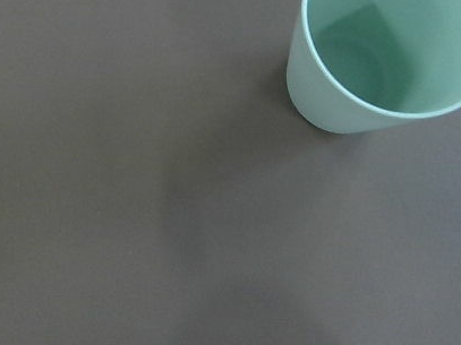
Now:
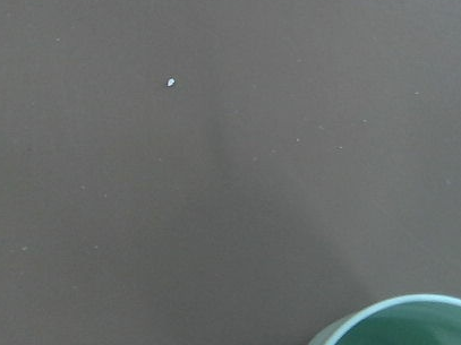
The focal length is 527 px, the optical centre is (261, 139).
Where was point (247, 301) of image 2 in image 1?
[262, 2]
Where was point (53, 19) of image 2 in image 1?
out of view
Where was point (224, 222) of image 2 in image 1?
out of view
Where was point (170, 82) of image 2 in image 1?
out of view
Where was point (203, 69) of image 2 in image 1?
out of view
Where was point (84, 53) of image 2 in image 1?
out of view
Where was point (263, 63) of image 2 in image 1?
out of view
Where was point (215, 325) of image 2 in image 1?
[234, 15]
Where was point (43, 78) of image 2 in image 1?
out of view
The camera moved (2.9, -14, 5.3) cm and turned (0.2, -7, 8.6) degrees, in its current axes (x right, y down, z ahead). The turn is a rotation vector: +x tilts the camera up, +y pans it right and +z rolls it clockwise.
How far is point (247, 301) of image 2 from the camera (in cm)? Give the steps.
Match in image 1: (262, 2)
Lens distortion: small
Corrected for the turn = (262, 2) rotated by (-0.2, 7, -8.6) degrees = (306, 0)
Parallax in y = 0 - 301 = -301 px
Pixels from centre = 0 - 139 = -139 px
Depth = (focal length * move down - pixels from centre * move ahead) / parallax = (527 * (-14) - (-139) * 5.3) / (-301) = (-7378 - (-736.7)) / (-301) = -6641.3 / (-301) = 22.1 cm
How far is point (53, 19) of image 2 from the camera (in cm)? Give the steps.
Match in image 1: out of view, so can't triangulate
Depth: about 24.4 cm
